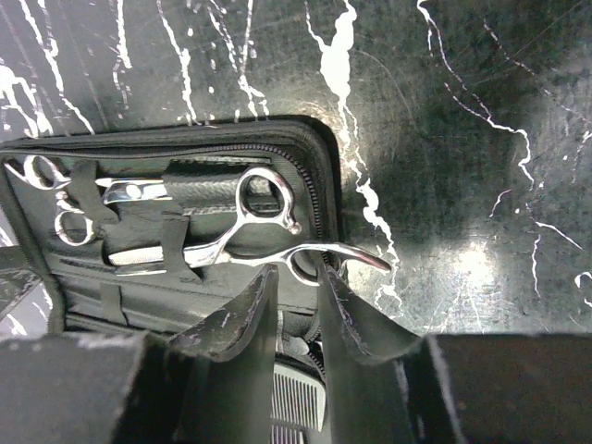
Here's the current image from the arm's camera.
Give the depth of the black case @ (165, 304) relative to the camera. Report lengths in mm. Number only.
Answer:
212
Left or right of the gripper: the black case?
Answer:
left
